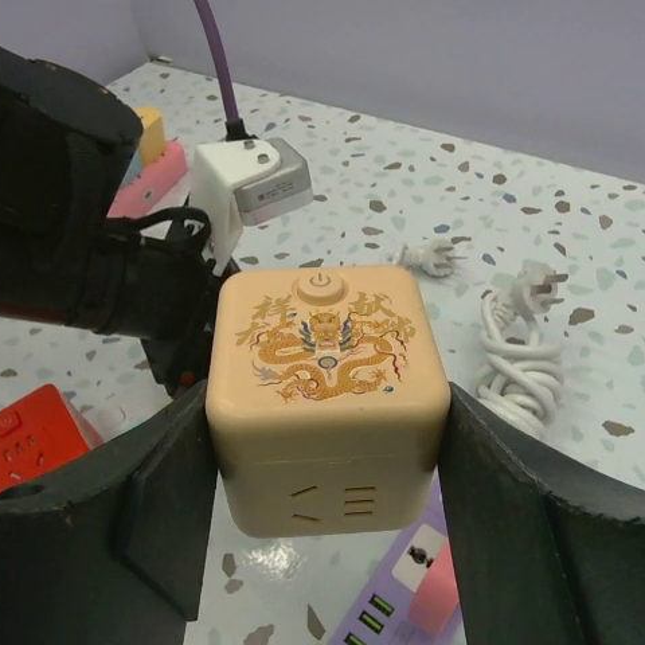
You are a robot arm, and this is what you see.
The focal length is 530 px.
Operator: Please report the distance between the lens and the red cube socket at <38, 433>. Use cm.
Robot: 28.3 cm
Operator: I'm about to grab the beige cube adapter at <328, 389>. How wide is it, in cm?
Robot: 5.4 cm
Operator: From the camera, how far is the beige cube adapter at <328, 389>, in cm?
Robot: 11.8 cm
